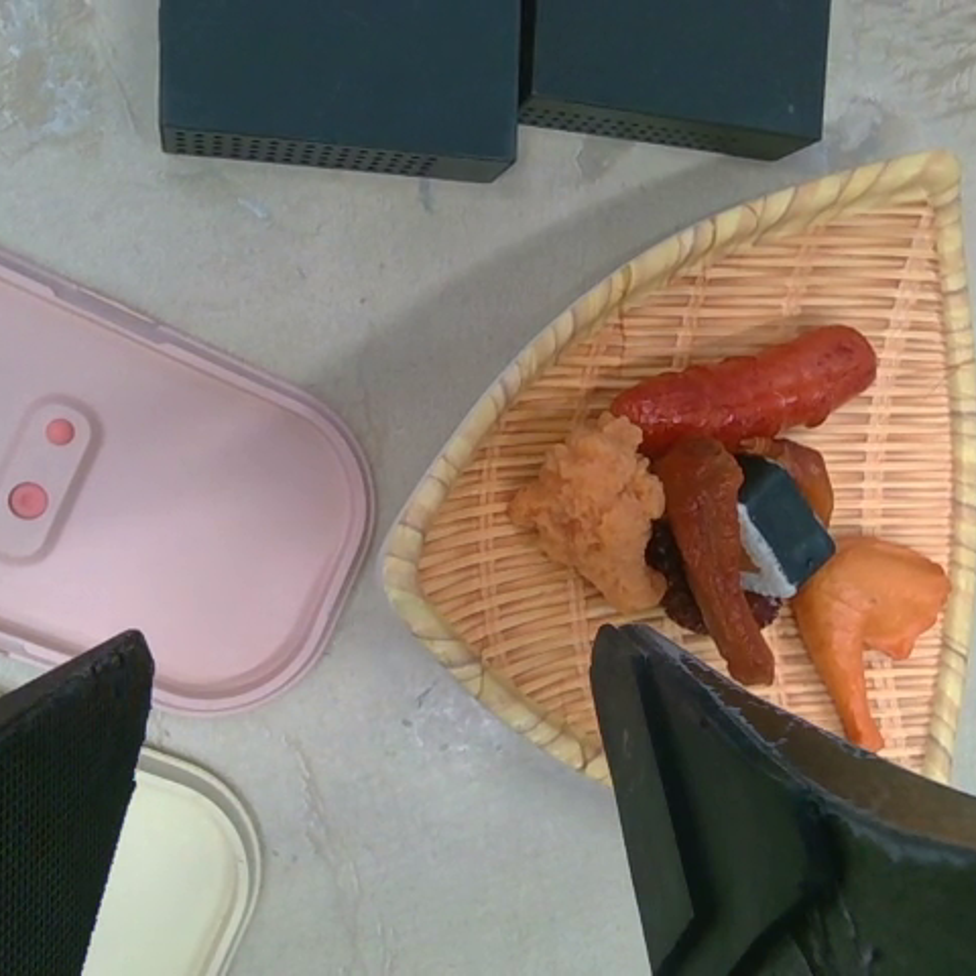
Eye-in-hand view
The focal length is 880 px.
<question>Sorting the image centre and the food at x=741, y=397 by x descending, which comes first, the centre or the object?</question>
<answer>the object</answer>
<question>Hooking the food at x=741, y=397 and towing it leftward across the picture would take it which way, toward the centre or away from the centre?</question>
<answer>toward the centre</answer>
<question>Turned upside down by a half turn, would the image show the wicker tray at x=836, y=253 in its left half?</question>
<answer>yes</answer>
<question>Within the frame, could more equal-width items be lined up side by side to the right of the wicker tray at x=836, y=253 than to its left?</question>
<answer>no</answer>
